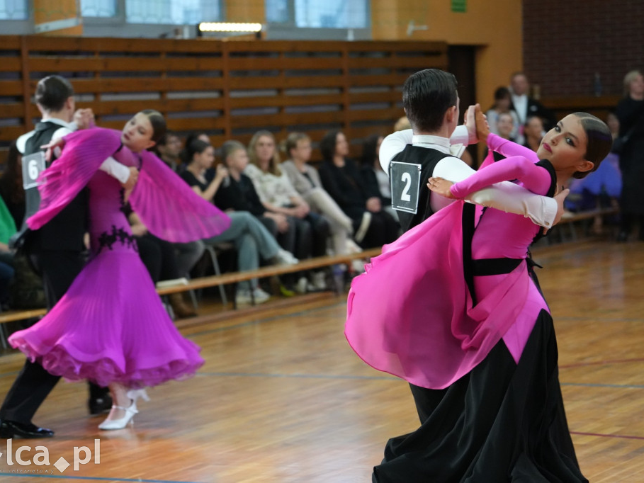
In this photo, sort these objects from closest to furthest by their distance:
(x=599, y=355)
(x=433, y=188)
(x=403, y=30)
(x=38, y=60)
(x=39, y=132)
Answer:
1. (x=433, y=188)
2. (x=39, y=132)
3. (x=599, y=355)
4. (x=38, y=60)
5. (x=403, y=30)

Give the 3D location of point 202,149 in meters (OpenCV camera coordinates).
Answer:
(-0.97, -0.75, 13.78)

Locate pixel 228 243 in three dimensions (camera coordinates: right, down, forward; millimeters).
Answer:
(-768, 15, 13896)

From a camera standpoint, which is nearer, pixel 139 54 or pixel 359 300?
pixel 359 300

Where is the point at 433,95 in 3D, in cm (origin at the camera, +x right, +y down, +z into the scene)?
(34, -44, 516)

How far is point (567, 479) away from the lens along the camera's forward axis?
16.5ft

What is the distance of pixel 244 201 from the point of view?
1407 cm

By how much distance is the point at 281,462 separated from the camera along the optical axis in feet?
22.4

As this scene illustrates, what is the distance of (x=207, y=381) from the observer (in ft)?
31.4

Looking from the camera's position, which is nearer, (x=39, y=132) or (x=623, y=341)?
(x=39, y=132)

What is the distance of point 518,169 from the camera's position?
15.3 feet

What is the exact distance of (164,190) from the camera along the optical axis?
8.75 meters

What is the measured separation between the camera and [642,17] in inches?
904

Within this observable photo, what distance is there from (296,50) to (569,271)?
13.7 feet

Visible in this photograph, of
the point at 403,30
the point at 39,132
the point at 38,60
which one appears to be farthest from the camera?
the point at 403,30

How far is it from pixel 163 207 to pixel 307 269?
6.22 metres

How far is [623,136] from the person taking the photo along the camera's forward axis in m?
18.4

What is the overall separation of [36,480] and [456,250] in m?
2.33

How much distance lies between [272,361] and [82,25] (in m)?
5.71

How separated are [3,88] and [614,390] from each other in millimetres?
6757

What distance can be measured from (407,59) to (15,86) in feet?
23.7

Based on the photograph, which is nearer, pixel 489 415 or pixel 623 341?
pixel 489 415

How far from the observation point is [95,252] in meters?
7.97
